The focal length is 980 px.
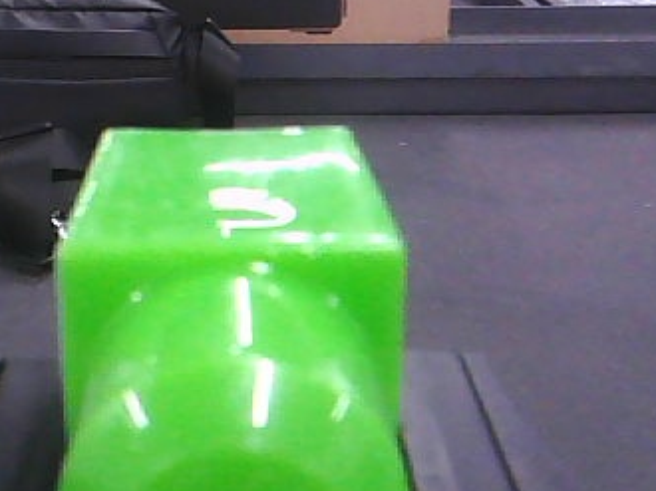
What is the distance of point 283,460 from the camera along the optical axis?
0.076 metres

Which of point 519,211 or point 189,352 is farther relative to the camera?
point 519,211

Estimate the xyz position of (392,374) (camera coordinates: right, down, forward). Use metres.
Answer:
(0.005, 0.011, 0.087)

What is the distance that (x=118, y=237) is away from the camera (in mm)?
87

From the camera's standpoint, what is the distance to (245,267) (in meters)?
0.086

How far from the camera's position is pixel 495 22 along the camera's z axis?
1.198 metres

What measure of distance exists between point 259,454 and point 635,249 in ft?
2.374

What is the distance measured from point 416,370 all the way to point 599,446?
491mm

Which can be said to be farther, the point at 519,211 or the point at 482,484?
the point at 519,211

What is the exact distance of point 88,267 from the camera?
0.085 metres

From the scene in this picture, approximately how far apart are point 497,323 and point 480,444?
1.894 ft

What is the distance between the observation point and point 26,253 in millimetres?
673

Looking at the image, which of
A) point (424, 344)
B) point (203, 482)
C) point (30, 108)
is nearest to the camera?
point (203, 482)

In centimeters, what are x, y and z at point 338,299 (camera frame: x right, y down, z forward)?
(0.1, 0.5, 8.7)

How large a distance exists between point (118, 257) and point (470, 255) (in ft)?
2.177

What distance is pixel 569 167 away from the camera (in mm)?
889

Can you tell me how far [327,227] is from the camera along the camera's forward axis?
90 millimetres

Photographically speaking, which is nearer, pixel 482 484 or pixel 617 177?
pixel 482 484

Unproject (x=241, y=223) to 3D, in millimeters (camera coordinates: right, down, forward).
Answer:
(-8, -2, 90)

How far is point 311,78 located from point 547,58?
0.230 m

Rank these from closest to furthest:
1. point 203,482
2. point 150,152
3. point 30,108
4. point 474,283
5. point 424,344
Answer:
point 203,482 < point 150,152 < point 424,344 < point 474,283 < point 30,108

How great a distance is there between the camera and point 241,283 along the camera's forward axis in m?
0.084

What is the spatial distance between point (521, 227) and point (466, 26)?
482mm
